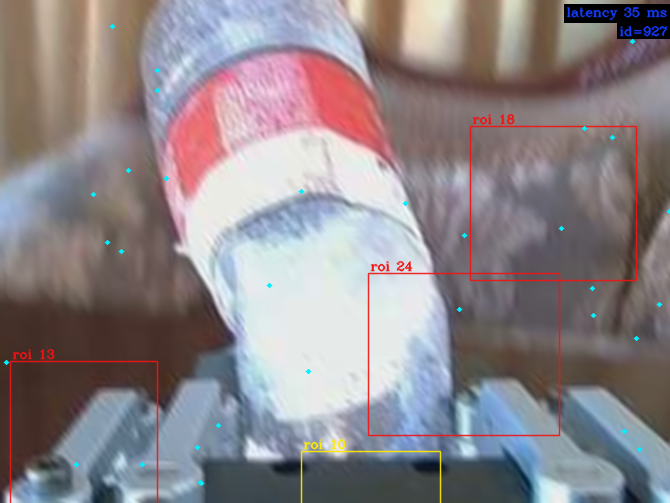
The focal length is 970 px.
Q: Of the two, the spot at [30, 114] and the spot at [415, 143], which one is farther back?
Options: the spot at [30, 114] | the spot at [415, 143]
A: the spot at [30, 114]
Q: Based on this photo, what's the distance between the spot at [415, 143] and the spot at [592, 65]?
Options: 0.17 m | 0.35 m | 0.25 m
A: 0.35 m
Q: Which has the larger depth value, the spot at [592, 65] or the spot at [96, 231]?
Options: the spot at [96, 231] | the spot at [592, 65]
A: the spot at [592, 65]
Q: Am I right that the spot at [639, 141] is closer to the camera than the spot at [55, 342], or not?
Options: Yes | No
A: No
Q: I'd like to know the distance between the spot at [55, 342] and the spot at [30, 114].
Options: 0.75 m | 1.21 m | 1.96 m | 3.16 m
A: 1.96 m
